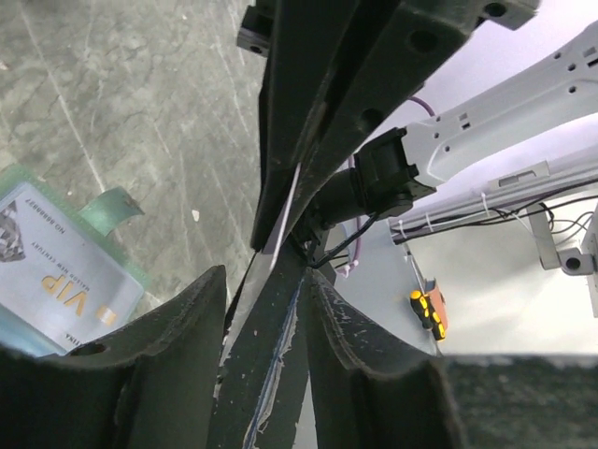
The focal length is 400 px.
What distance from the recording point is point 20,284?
18.9 cm

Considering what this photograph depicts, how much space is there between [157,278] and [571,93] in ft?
1.204

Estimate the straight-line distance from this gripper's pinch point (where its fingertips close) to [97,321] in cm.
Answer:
12.5

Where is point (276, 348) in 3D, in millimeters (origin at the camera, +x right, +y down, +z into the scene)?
(-21, 114, 371)

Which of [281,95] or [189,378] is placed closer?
[189,378]

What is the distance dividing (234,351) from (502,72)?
0.613 m

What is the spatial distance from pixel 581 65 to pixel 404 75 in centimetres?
30.8

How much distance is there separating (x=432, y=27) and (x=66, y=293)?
0.206m

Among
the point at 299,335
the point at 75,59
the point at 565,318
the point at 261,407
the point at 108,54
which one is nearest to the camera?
the point at 75,59

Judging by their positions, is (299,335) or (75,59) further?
(299,335)

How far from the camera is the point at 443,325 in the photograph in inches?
35.31

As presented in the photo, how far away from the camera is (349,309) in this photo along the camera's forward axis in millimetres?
101

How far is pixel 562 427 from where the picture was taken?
0.031 meters

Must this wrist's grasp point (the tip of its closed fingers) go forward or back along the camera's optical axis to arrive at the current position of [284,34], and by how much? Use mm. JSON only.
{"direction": "back", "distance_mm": 34}

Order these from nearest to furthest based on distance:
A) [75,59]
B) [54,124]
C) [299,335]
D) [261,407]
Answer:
[54,124], [75,59], [261,407], [299,335]

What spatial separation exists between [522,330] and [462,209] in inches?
24.54

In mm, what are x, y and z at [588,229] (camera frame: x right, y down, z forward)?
(542, 10, 775)

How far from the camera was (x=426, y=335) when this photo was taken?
846mm

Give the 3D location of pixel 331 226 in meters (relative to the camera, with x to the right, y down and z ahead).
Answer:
(0.041, 0.003, 0.531)

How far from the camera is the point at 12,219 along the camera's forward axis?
194mm

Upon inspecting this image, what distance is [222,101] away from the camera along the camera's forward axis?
42.1 centimetres

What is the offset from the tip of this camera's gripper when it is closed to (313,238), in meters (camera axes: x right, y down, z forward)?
(0.029, -0.001, 0.333)

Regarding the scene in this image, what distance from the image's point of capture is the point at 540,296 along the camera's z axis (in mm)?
1122

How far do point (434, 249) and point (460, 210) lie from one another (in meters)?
0.314

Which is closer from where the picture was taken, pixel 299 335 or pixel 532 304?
pixel 299 335

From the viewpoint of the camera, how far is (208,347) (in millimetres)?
103

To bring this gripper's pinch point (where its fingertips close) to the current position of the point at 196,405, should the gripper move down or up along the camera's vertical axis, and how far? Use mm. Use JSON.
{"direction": "down", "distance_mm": 22}
